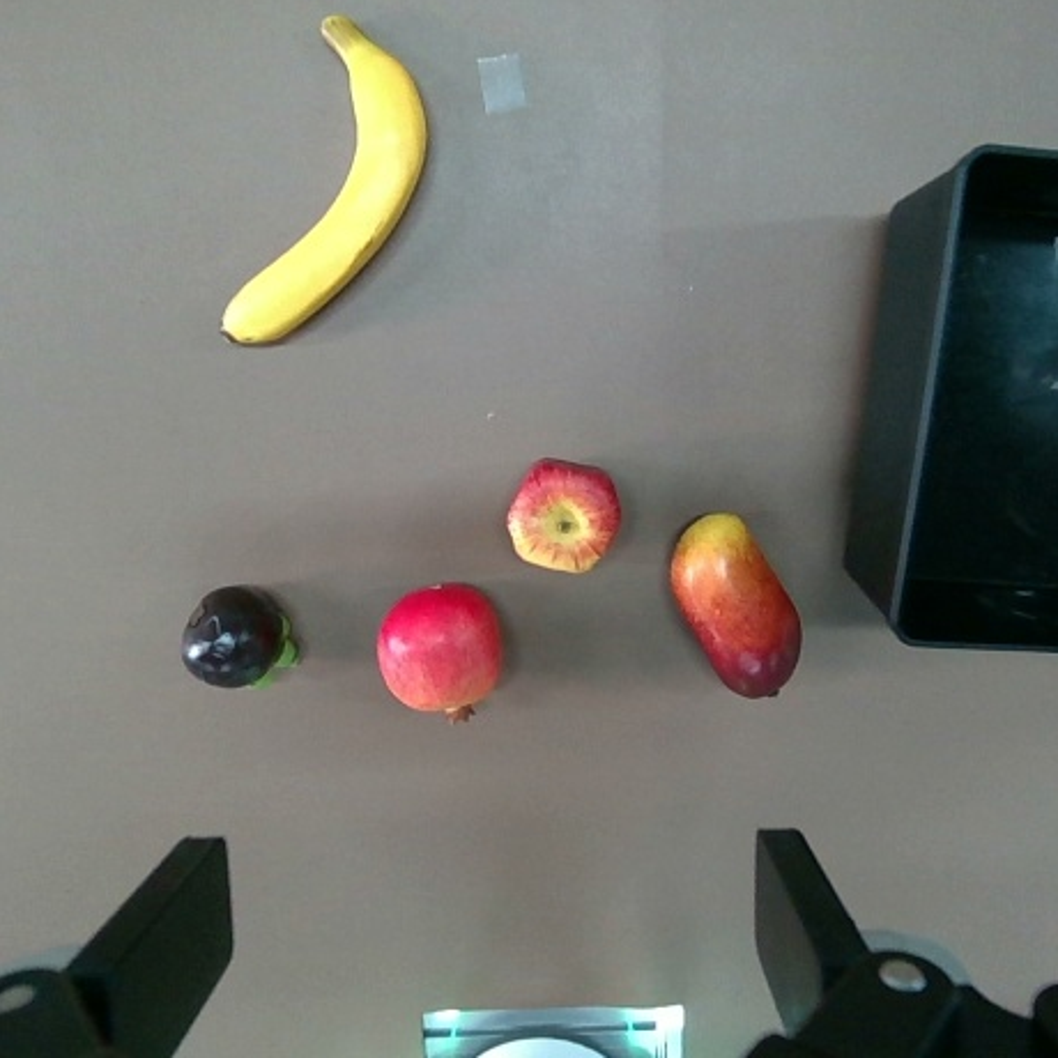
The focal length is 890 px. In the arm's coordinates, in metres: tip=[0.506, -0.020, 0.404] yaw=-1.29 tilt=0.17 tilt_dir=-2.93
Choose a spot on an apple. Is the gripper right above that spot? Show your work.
Apple: at (564, 507)
Spot straight below the gripper: (542, 465)
Error right in the picture ~ 0.011 m
Error up in the picture ~ -0.022 m
Picture right, in the arm's axes = (cos(yaw), sin(yaw)) = (cos(-1.29), sin(-1.29)) = (0.277, -0.961)
Picture up, in the arm's axes = (-sin(yaw), cos(yaw)) = (0.961, 0.277)
Move = error right * picture right + error up * picture up = 0.011 * (0.277, -0.961) + (-0.022) * (0.961, 0.277) = (-0.018, -0.017) m
Goal = tip + move = (0.506, -0.020) + (-0.018, -0.017) = (0.488, -0.037) m
Length of the move = sqrt((-0.018)**2 + (-0.017)**2) = 0.025 m
Lined up (within 0.02 m)? 0.025 >= 0.02, so no
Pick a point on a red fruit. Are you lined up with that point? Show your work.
Red fruit: at (442, 631)
Spot straight below the gripper: (542, 465)
Error right in the picture ~ -0.061 m
Error up in the picture ~ -0.095 m
Picture right, in the arm's axes = (cos(yaw), sin(yaw)) = (cos(-1.29), sin(-1.29)) = (0.277, -0.961)
Picture up, in the arm's axes = (-sin(yaw), cos(yaw)) = (0.961, 0.277)
Move = error right * picture right + error up * picture up = -0.061 * (0.277, -0.961) + (-0.095) * (0.961, 0.277) = (-0.108, 0.032) m
Goal = tip + move = (0.506, -0.020) + (-0.108, 0.032) = (0.398, 0.012) m
Length of the move = sqrt((-0.108)**2 + 0.032**2) = 0.113 m
Lined up (within 0.02 m)? 0.113 >= 0.02, so no
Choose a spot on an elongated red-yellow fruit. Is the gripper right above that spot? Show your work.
Elongated red-yellow fruit: at (739, 610)
Spot straight below the gripper: (542, 465)
Error right in the picture ~ 0.115 m
Error up in the picture ~ -0.088 m
Picture right, in the arm's axes = (cos(yaw), sin(yaw)) = (cos(-1.29), sin(-1.29)) = (0.277, -0.961)
Picture up, in the arm's axes = (-sin(yaw), cos(yaw)) = (0.961, 0.277)
Move = error right * picture right + error up * picture up = 0.115 * (0.277, -0.961) + (-0.088) * (0.961, 0.277) = (-0.053, -0.135) m
Goal = tip + move = (0.506, -0.020) + (-0.053, -0.135) = (0.453, -0.155) m
Length of the move = sqrt((-0.053)**2 + (-0.135)**2) = 0.145 m
Lined up (within 0.02 m)? 0.145 >= 0.02, so no
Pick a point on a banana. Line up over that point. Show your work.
Banana: at (309, 274)
Spot straight below the gripper: (542, 465)
Error right in the picture ~ -0.130 m
Error up in the picture ~ 0.110 m
Picture right, in the arm's axes = (cos(yaw), sin(yaw)) = (cos(-1.29), sin(-1.29)) = (0.277, -0.961)
Picture up, in the arm's axes = (-sin(yaw), cos(yaw)) = (0.961, 0.277)
Move = error right * picture right + error up * picture up = -0.130 * (0.277, -0.961) + 0.110 * (0.961, 0.277) = (0.070, 0.155) m
Goal = tip + move = (0.506, -0.020) + (0.070, 0.155) = (0.576, 0.135) m
Length of the move = sqrt(0.070**2 + 0.155**2) = 0.170 m
Lined up before the move (within 0.02 m)? 0.170 >= 0.02, so no
